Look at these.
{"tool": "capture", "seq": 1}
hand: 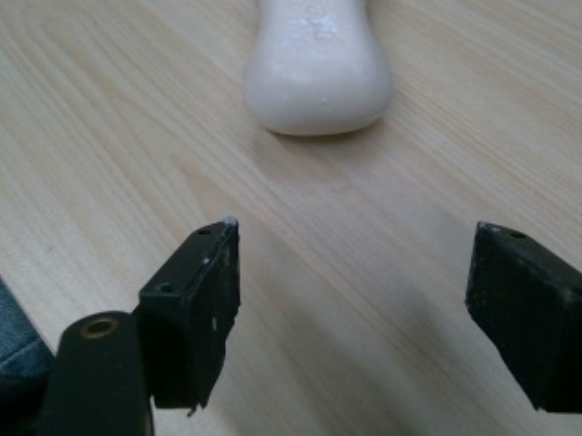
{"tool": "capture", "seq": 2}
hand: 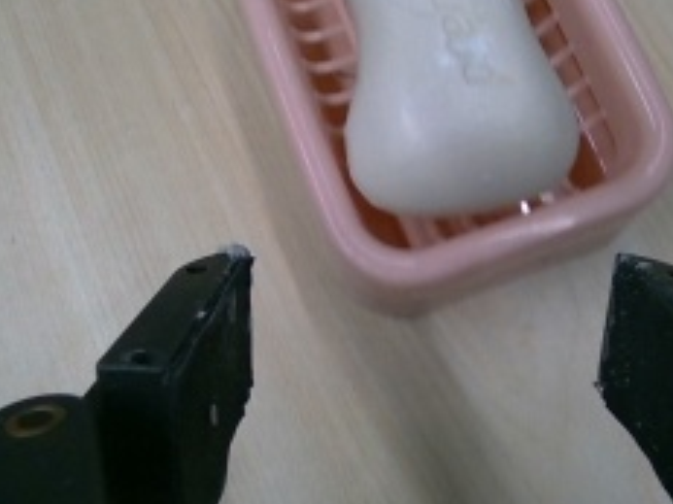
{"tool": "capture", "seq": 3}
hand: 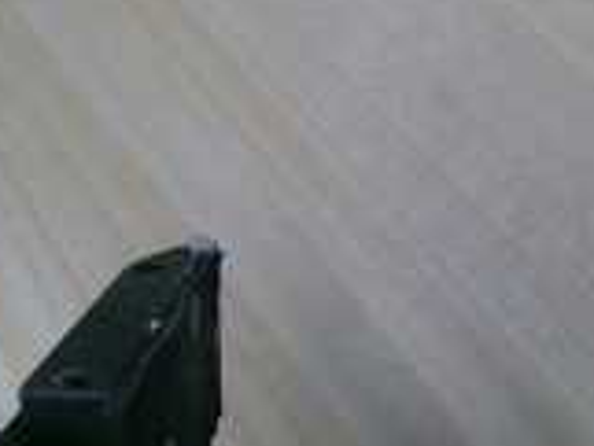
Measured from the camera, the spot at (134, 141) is 16.4 centimetres away.
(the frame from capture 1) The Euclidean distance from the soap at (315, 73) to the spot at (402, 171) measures 4.5 centimetres.
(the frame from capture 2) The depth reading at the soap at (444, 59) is 13.0 centimetres.
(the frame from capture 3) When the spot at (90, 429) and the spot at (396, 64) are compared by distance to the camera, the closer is the spot at (90, 429).
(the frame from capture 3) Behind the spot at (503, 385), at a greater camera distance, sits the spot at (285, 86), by 3.1 centimetres.
